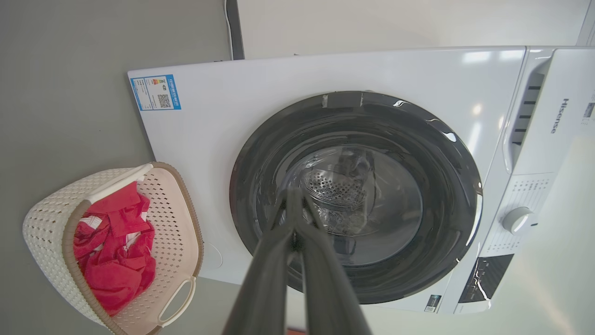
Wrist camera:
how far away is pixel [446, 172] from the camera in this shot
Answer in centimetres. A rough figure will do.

The camera is 42 centimetres from pixel [446, 172].

